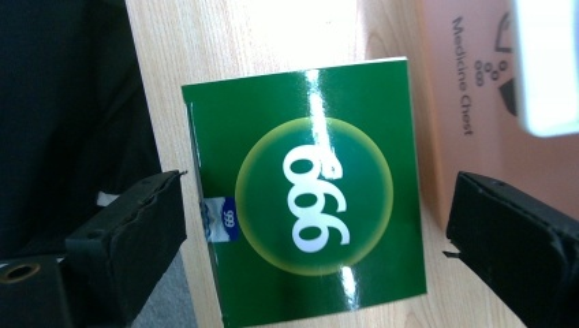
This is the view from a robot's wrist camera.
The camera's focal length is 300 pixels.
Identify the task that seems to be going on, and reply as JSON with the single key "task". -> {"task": "positioning a gripper over a box, possibly to pick it up"}
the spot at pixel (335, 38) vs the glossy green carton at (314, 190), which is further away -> the spot at pixel (335, 38)
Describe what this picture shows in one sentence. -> A glossy green box with a lighter-edged circle and white digits lies on a light wood-grain surface between two black gripper fingers, beside an orange-brown box labelled "Medicine Chest" and a blurry white object.
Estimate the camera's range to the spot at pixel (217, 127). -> 9.6 cm
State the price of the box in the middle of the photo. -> Can't tell from the photo.
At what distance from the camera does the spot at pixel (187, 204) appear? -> 17.5 cm
